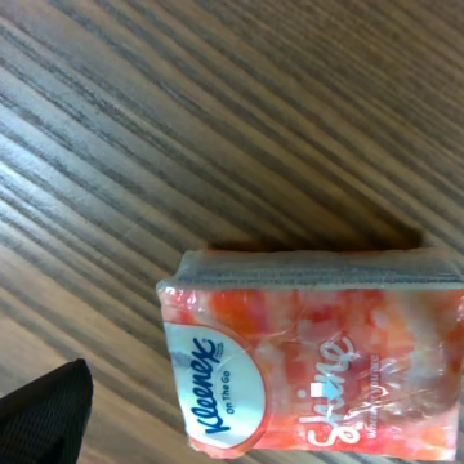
Looking down the gripper's axis, the fingertips are behind the packet located at (317, 335) by 0.8 cm.
With respect to the gripper tips, the lateral displacement of the packet located at (317, 335) is 0.8 cm to the right.
